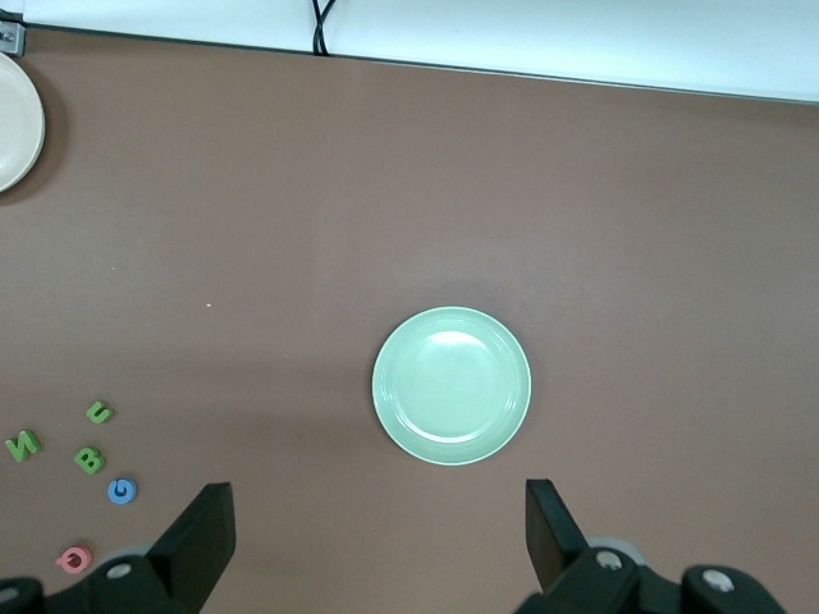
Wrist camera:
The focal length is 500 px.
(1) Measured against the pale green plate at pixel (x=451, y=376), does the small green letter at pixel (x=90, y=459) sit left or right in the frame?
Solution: left
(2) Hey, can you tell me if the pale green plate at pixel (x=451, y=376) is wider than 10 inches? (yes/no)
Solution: no
